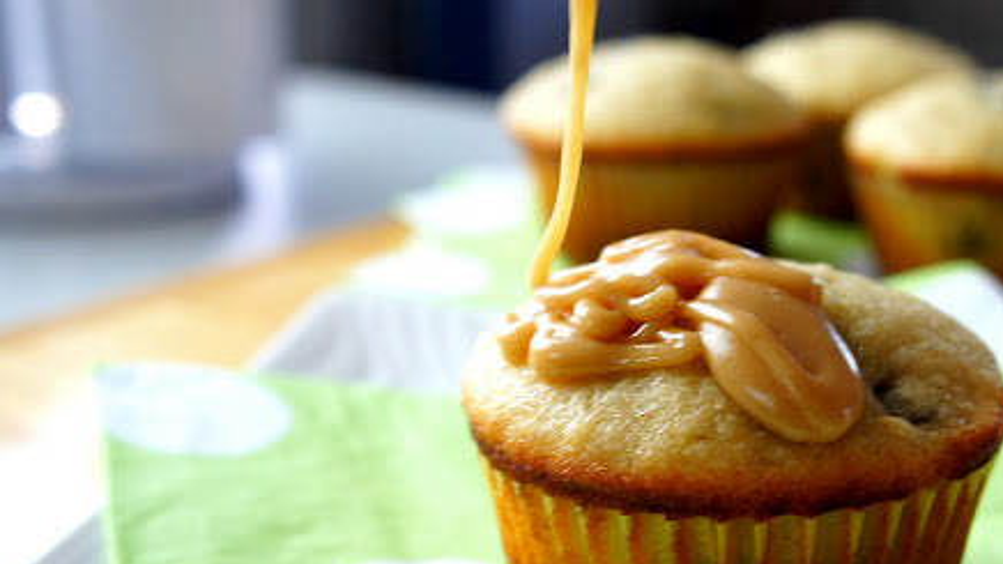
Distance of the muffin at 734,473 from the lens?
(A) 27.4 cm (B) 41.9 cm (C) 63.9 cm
(A)
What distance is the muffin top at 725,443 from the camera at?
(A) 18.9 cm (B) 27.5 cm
(B)
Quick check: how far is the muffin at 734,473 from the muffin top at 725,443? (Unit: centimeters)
0.4 cm
